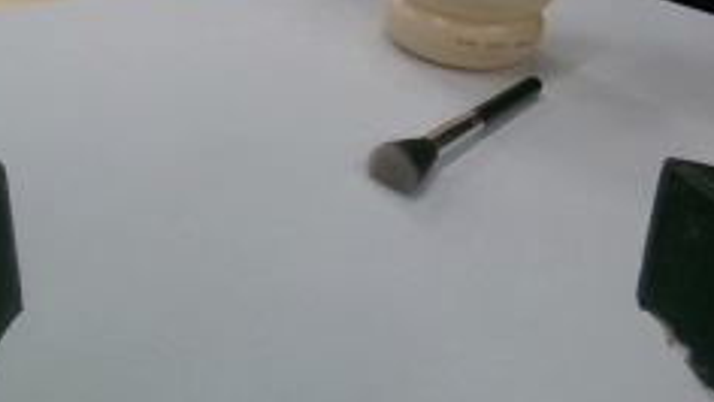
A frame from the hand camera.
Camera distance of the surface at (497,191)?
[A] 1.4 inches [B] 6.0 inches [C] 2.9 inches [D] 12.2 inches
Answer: [D]
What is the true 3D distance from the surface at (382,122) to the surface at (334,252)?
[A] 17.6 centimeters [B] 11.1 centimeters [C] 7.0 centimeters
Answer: [B]
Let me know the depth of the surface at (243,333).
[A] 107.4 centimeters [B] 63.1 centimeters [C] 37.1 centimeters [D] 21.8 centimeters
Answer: [D]
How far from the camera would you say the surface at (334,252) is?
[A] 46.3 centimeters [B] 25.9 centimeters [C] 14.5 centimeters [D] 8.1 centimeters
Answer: [B]
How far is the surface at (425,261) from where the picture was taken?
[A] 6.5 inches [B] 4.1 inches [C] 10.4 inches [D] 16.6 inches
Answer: [C]
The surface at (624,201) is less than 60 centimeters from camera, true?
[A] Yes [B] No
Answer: [A]
